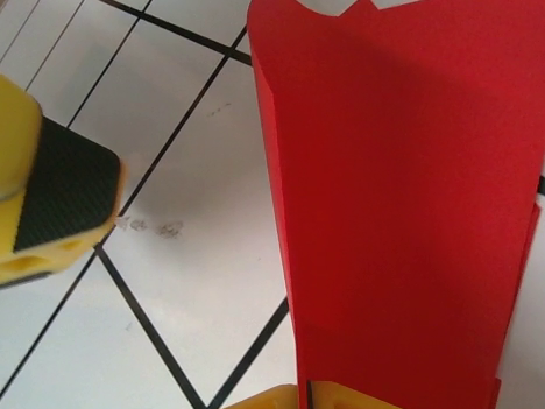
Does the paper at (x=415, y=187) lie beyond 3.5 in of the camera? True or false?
True.
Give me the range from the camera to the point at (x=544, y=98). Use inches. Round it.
4
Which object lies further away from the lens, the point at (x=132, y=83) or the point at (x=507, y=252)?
point at (x=132, y=83)
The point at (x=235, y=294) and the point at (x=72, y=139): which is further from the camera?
point at (x=235, y=294)
